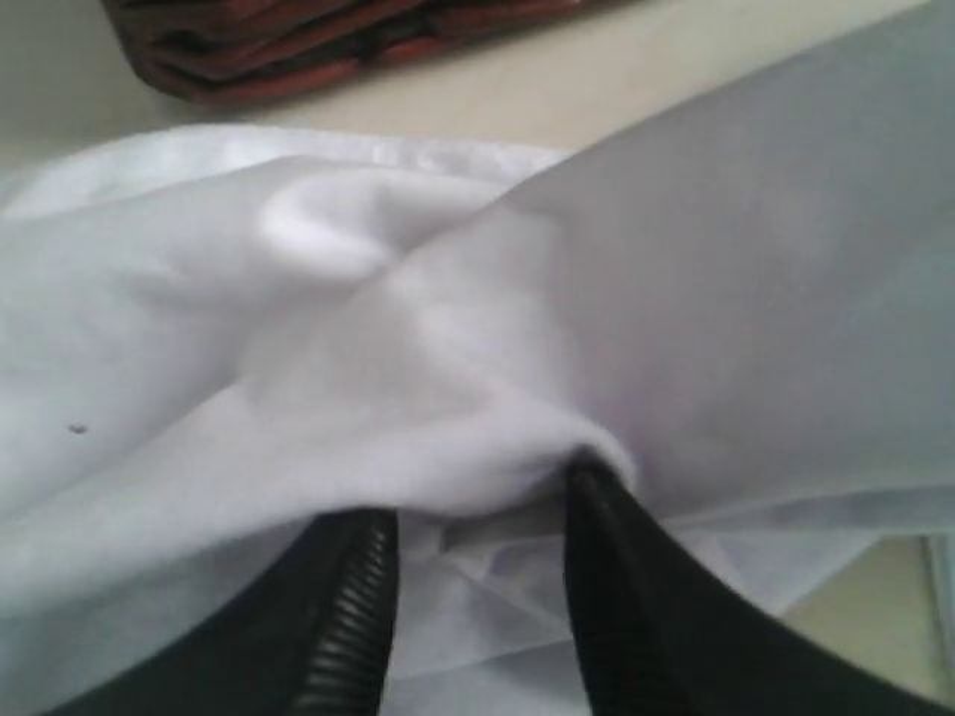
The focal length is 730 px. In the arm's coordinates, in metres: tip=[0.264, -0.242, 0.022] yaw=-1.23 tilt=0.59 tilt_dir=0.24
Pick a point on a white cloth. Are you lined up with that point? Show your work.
White cloth: at (266, 328)
Spot straight below the gripper: (480, 518)
Gap right in the picture ≈ -0.043 m
Gap up in the picture ≈ 0.038 m
Picture right, in the arm's axes = (cos(yaw), sin(yaw)) = (cos(-1.23), sin(-1.23)) = (0.334, -0.942)
Picture up, in the arm's axes = (-sin(yaw), cos(yaw)) = (0.942, 0.334)
Move = gap right × picture right + gap up × picture up = -0.043 × (0.334, -0.942) + 0.038 × (0.942, 0.334) = (0.021, 0.053) m
Target = tip + move = (0.264, -0.242) + (0.021, 0.053) = (0.285, -0.189) m
Length of the move = √(0.021² + 0.053²) = 0.057 m
Lined up (within 0.02 m)? 0.057 ≥ 0.02, so no
